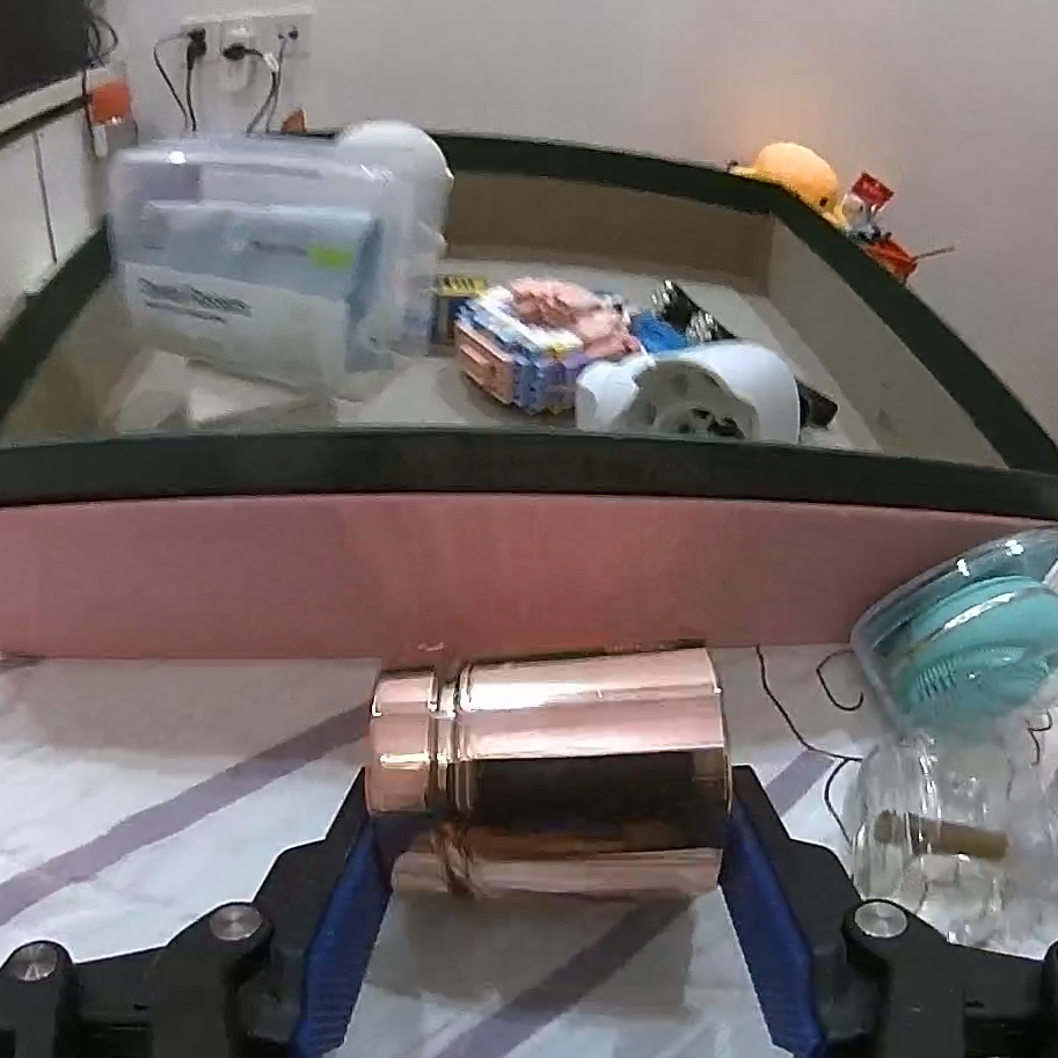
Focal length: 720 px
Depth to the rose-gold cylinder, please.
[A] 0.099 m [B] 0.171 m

A

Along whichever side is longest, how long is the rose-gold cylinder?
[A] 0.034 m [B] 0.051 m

B

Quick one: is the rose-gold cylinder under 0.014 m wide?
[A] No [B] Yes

A

